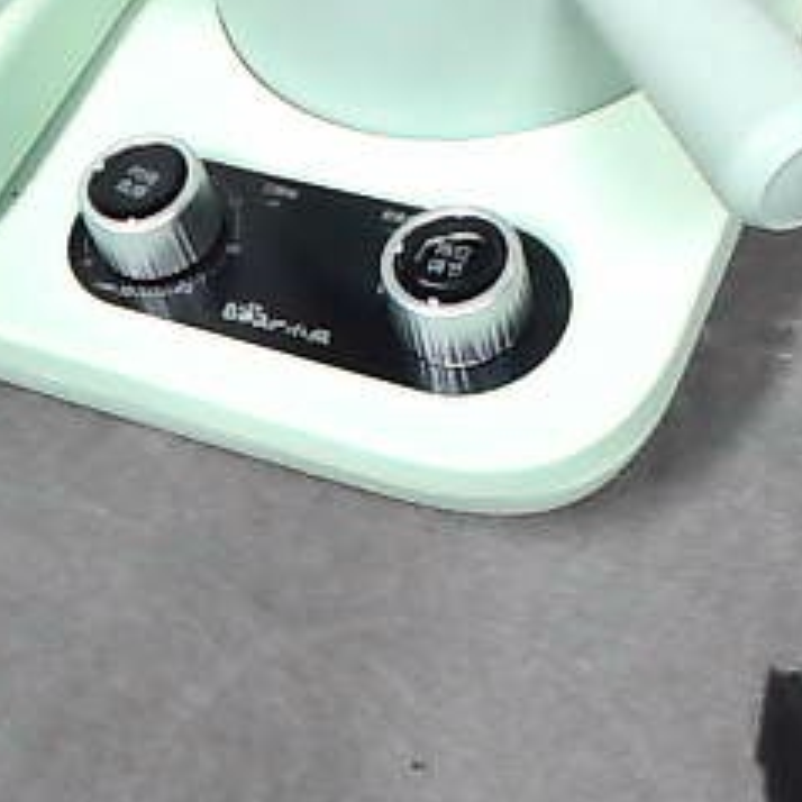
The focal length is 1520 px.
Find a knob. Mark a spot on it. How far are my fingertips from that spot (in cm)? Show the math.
Where the fingertips would meet: pixel (265, 734), depth ≈ 12.3 cm
Knob: pixel (453, 264), depth ≈ 35.1 cm
Ahead = object depth - fingertip depth = 35.1 - 12.3 = 22.8 cm
Right of the fingertips ≈ 4.5 cm
Down from the fingertips ≈ -5.4 cm
Straight-line distance = √(ahead² + right² + down²) = √(22.8² + 4.5² + (-5.4)²) = 23.9 cm
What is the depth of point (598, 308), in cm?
35.5
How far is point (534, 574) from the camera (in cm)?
38.0
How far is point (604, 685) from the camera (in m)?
0.360
